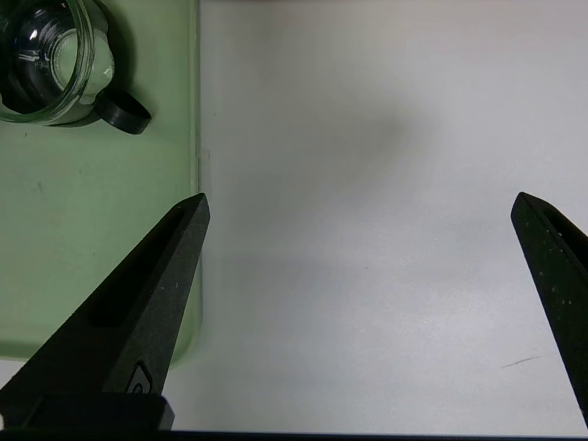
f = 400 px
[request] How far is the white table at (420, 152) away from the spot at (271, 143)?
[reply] Approx. 0.089 meters
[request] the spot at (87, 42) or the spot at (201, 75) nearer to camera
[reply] The spot at (87, 42)
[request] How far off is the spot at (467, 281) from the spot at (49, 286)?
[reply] Approx. 0.266 meters
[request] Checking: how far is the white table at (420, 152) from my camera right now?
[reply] Approx. 0.229 meters
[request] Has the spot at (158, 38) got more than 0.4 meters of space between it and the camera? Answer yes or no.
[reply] No
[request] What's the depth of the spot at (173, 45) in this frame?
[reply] Approx. 0.245 meters
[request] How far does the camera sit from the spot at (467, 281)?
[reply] Approx. 0.230 meters
